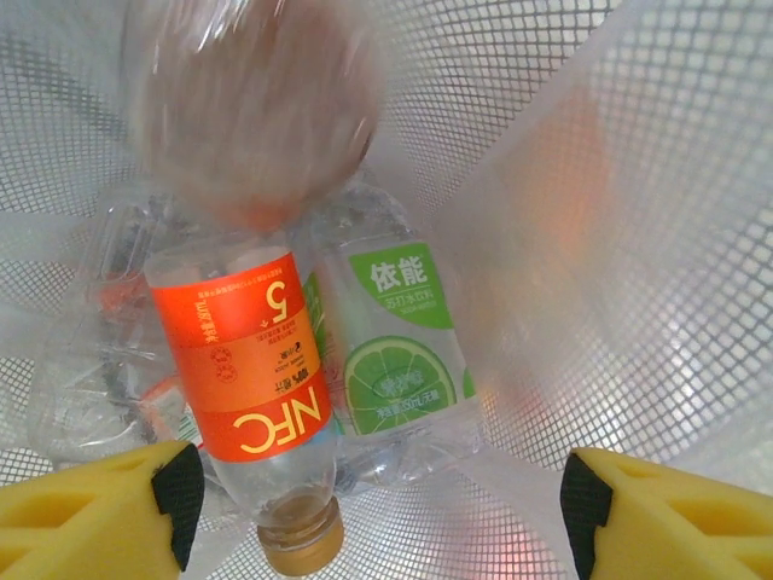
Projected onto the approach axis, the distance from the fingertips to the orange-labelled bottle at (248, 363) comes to 8.5 centimeters.
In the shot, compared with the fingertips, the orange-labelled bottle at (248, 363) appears higher.
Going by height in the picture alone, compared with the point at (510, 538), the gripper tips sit higher.
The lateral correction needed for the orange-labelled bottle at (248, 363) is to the left.
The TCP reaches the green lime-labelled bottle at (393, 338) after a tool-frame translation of 0.4 centimeters right, 3.0 centimeters down and 9.7 centimeters forward.
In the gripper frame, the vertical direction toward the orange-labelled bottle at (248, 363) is down.
